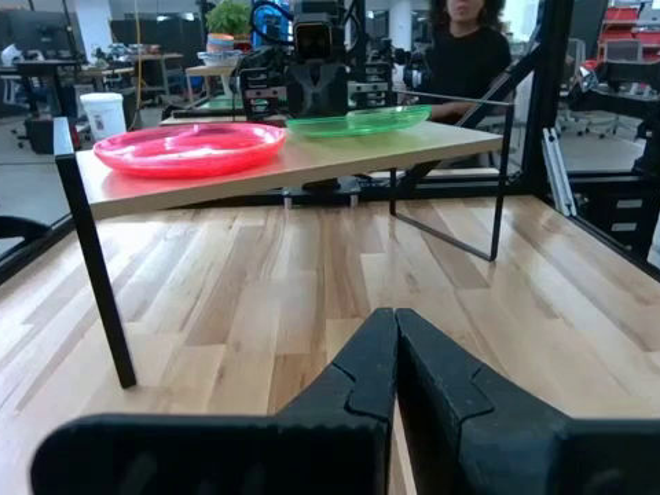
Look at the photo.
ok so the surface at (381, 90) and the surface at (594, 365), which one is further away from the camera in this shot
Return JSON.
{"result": "surface at (381, 90)"}

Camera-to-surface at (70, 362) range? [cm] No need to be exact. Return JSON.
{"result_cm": 39}

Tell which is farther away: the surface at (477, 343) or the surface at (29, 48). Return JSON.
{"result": "surface at (29, 48)"}

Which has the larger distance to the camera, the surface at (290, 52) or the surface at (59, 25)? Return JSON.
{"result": "surface at (59, 25)"}

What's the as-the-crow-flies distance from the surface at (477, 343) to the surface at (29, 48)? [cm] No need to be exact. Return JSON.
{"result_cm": 612}

